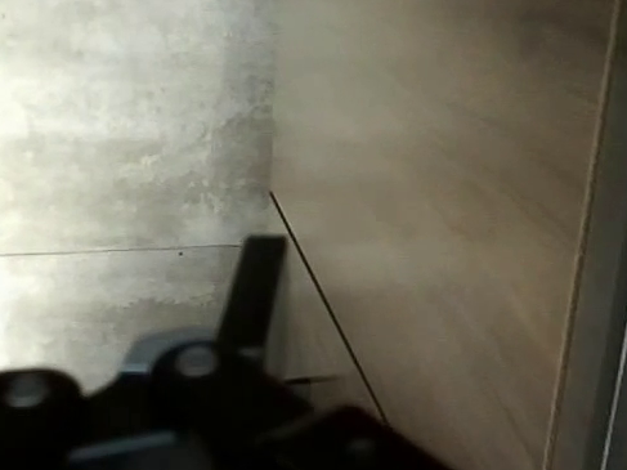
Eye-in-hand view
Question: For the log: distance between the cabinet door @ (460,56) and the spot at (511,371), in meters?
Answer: roughly 0.142 m

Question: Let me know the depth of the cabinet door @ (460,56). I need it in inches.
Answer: Approximately 16.5 in.

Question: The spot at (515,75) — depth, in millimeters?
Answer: Roughly 363 mm from the viewpoint.

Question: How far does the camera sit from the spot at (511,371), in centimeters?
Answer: Close to 37.7 cm.

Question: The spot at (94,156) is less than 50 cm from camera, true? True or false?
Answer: False.

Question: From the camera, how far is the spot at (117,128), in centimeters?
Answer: 94.0 cm or so.

